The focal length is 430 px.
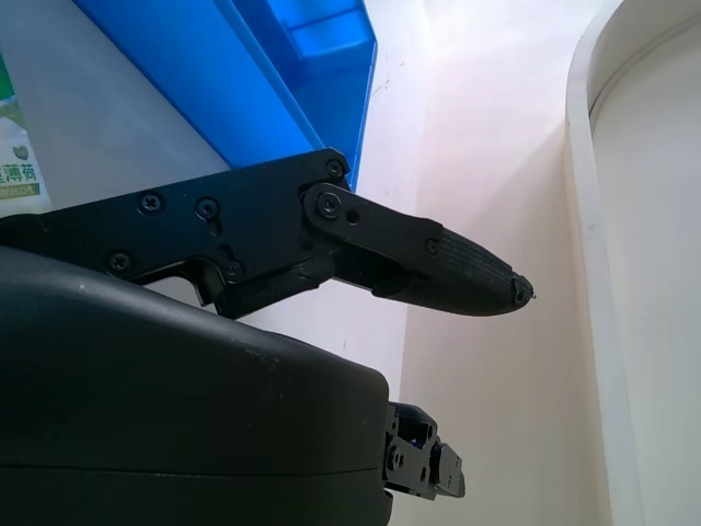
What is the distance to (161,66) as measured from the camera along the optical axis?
0.221 metres

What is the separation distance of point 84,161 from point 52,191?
0.022 m

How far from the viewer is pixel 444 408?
500 millimetres

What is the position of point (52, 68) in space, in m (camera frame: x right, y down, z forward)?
(-0.135, -0.086, 0.187)

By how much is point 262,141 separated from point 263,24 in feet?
0.437

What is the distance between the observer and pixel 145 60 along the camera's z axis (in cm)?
22.0

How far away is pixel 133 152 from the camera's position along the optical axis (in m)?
0.224

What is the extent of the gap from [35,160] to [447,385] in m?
0.448

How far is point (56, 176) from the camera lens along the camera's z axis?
0.186m

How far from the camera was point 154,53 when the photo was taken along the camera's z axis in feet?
0.702

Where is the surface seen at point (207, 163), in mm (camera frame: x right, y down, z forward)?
(-97, -64, 275)

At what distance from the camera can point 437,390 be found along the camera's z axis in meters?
0.510

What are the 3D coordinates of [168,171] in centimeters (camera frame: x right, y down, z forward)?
(-11.0, -5.3, 24.5)

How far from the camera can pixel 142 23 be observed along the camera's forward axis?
0.200 m

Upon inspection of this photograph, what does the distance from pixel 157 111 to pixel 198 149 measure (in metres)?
0.034

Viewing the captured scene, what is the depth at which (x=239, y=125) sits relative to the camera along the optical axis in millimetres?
246

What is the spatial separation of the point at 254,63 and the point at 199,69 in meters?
0.033
